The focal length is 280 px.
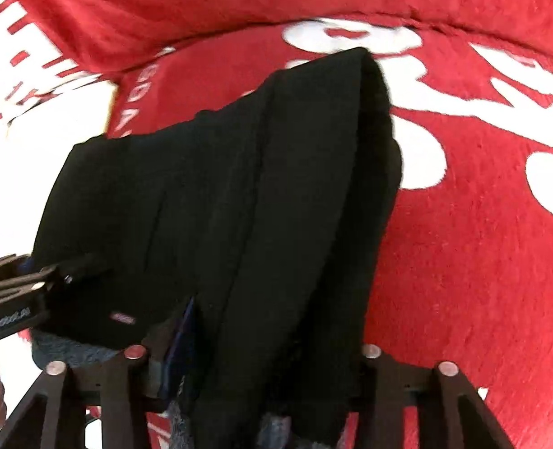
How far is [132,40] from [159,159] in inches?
9.12

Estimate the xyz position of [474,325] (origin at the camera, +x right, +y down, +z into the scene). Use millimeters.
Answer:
(139, 68, 147)

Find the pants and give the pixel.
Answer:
(258,191)

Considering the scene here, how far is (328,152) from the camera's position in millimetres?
116

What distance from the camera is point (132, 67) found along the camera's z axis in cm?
31.1

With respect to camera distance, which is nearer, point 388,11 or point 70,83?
point 388,11

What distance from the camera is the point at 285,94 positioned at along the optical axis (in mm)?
128

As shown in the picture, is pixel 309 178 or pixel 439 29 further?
pixel 439 29

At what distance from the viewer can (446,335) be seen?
152 millimetres

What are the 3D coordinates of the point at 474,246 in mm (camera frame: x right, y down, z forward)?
(138, 15, 157)

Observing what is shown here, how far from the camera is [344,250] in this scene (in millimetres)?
117

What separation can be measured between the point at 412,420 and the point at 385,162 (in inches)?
6.92

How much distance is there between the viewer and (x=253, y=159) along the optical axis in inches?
5.19

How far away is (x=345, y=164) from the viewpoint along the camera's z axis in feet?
0.373

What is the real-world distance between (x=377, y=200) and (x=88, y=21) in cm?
38.7

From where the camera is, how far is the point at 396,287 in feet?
0.553

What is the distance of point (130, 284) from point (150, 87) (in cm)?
25.4

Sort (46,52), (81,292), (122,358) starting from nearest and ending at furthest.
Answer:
(122,358) → (81,292) → (46,52)
